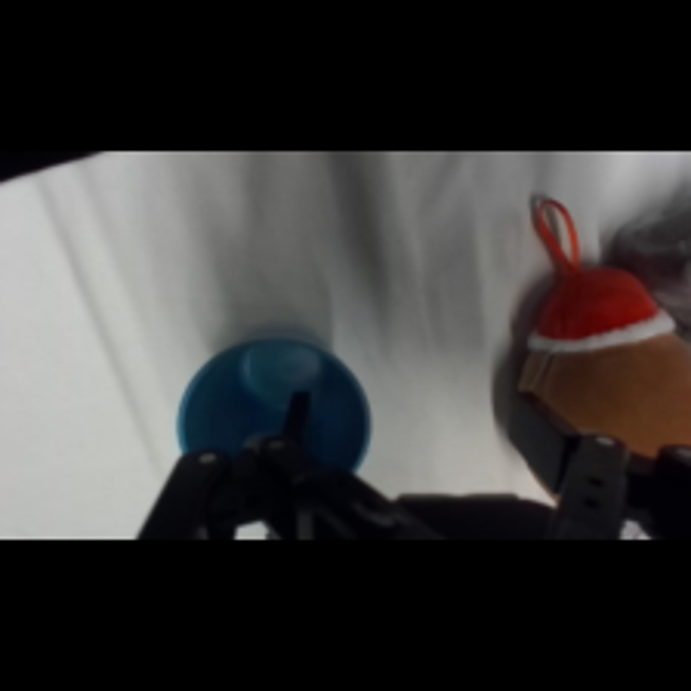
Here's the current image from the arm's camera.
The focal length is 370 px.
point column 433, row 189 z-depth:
209 mm
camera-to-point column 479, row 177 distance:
210 mm
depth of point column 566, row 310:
201 mm
